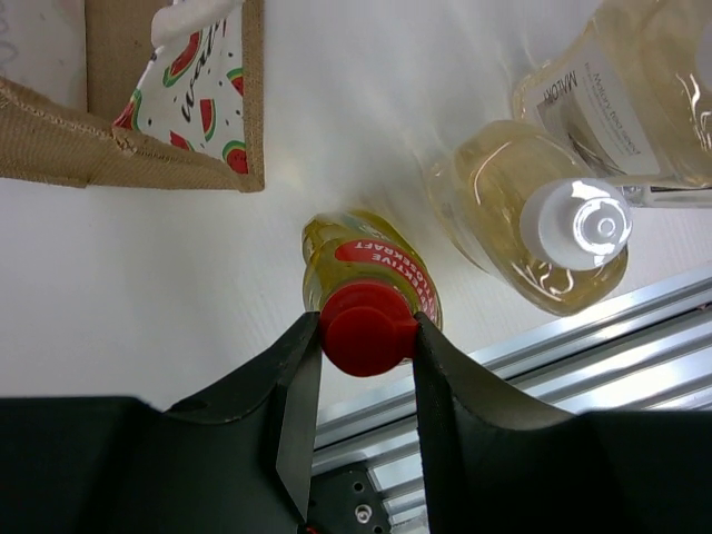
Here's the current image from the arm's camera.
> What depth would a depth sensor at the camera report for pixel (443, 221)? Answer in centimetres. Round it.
29 cm
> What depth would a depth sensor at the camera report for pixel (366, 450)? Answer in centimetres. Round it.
35 cm
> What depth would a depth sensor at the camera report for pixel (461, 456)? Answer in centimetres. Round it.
7 cm
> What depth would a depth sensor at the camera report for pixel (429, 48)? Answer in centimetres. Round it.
30 cm
